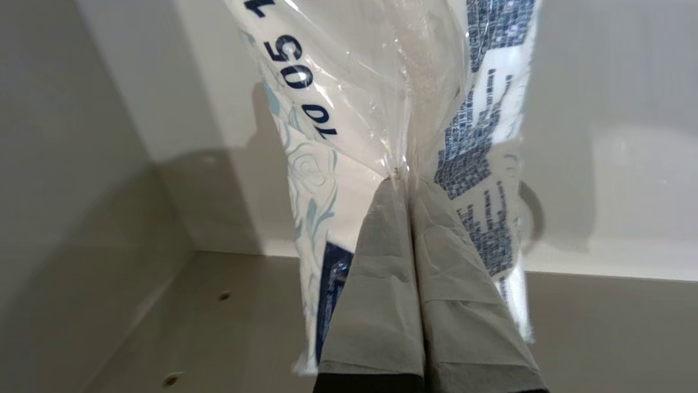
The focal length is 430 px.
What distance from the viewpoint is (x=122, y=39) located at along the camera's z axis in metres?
0.26

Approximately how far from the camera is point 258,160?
0.941 feet

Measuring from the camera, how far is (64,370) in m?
0.23

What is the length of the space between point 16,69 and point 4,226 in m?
0.07

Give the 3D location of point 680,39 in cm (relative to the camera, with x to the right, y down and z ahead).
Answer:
(15.3, -7.2, 19.2)

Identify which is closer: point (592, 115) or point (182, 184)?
point (592, 115)

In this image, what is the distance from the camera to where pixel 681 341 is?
215 millimetres

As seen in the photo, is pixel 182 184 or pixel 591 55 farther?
pixel 182 184

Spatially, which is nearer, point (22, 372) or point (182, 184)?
point (22, 372)

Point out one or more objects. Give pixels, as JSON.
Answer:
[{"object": "pack", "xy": [315, 166]}]

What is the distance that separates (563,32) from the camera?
7.97 inches

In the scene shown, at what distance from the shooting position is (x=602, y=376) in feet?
0.68

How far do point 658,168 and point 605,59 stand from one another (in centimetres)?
7.0

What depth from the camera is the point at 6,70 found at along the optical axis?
0.21 meters

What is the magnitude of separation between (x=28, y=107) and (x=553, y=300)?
30.2 centimetres

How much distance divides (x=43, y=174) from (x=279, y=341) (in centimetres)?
15.2

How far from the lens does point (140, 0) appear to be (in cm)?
24.9

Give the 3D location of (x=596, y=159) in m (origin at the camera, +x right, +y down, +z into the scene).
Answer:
(0.136, -0.020, 0.230)
